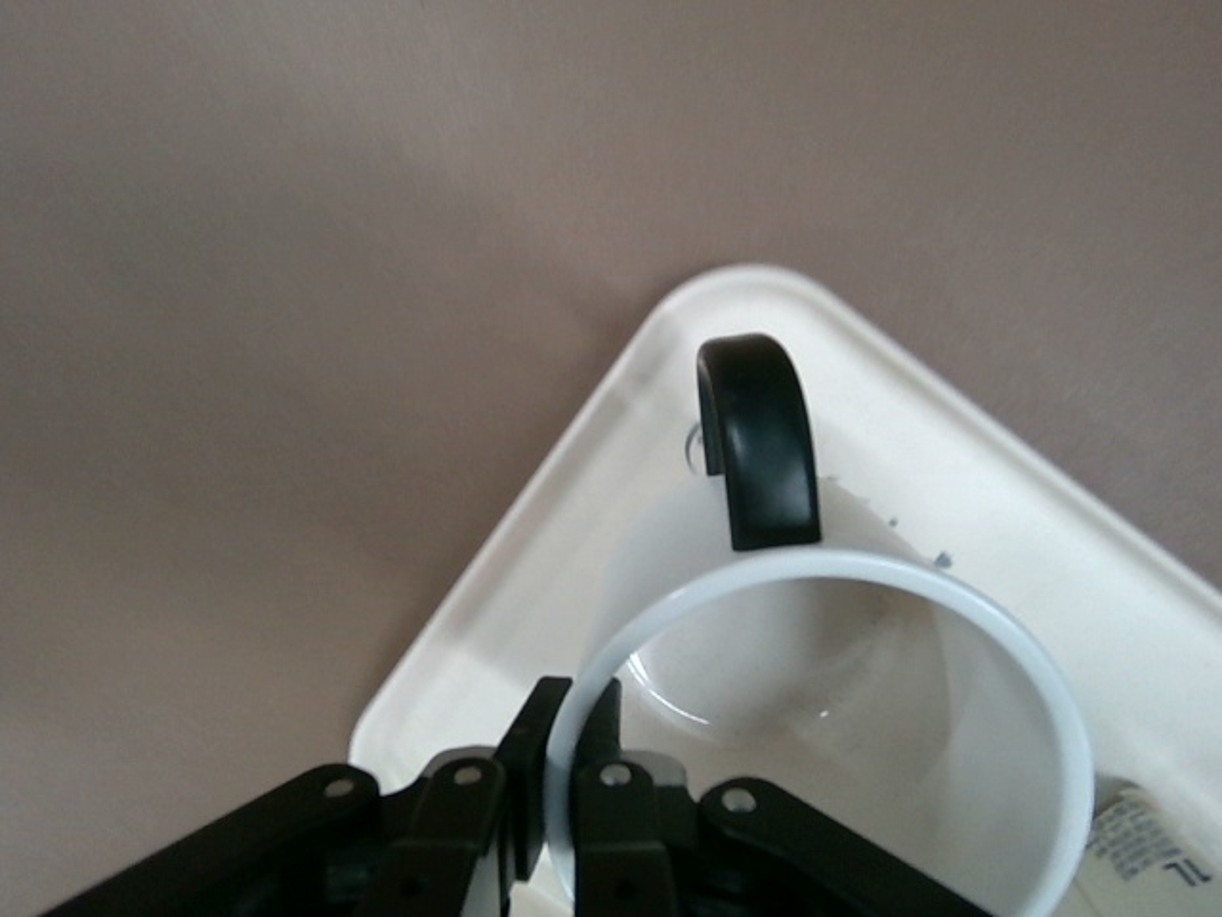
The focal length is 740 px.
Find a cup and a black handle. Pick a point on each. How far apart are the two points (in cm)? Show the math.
Cup: pixel (833, 669), depth ≈ 20.3 cm
Black handle: pixel (753, 405), depth ≈ 12.5 cm
Offset in the image plane ≈ 7.5 cm
Depth offset = 20.3 - 12.5 = 7.8 cm
Distance = √(offset in the image plane² + depth offset²) = √(7.5² + 7.8²) = 10.8 cm
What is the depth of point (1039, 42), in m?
0.195
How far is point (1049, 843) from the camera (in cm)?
12.9
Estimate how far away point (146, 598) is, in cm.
24.6
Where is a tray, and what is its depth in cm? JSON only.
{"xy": [1127, 619], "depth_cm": 22.0}
